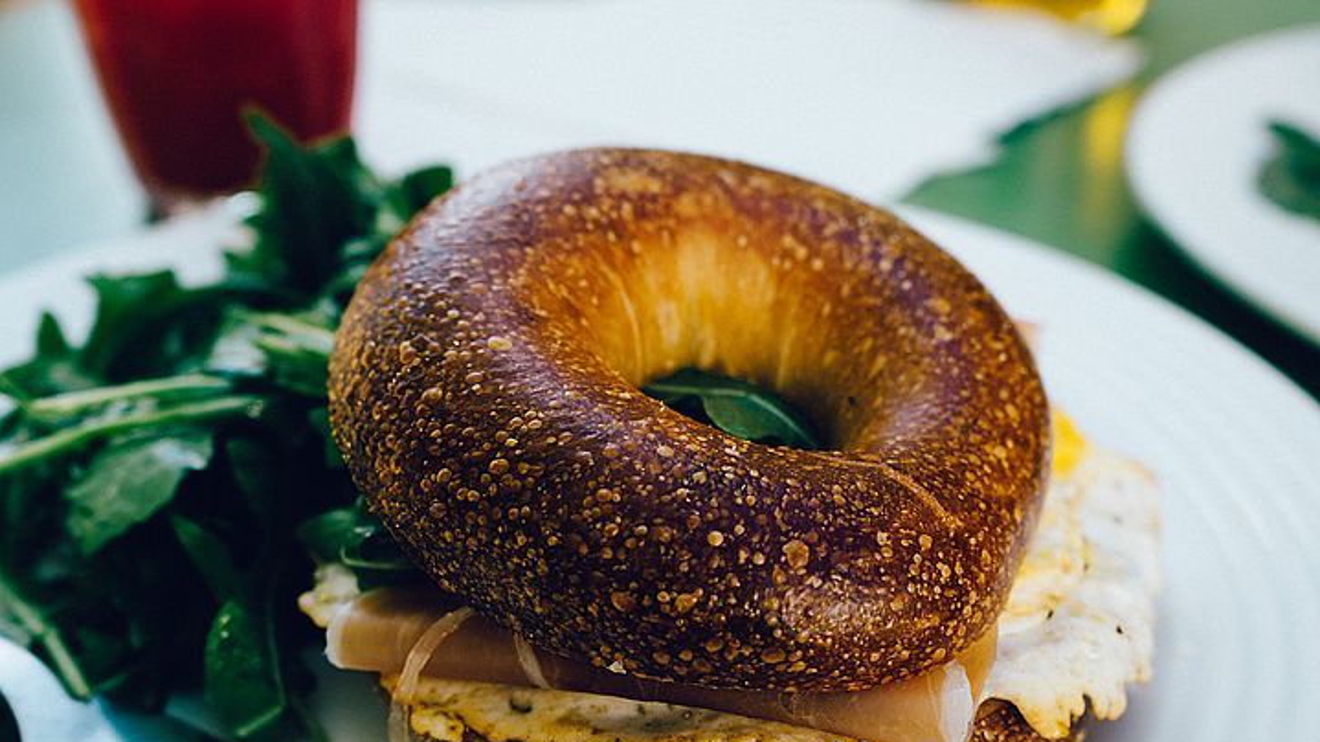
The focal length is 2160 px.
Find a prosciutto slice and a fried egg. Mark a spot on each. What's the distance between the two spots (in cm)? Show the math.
Prosciutto slice: pixel (514, 663), depth ~ 31.8 cm
Fried egg: pixel (1029, 671), depth ~ 31.8 cm
Difference in the image plane ~ 7.6 cm
Depth difference = 31.8 - 31.8 = 0.0 cm
Distance = sqrt(difference in the image plane**2 + depth difference**2) = sqrt(7.6**2 + 0.0**2) = 7.6 cm
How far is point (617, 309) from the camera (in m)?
0.34
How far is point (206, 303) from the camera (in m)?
0.41
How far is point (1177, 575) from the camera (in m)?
0.36
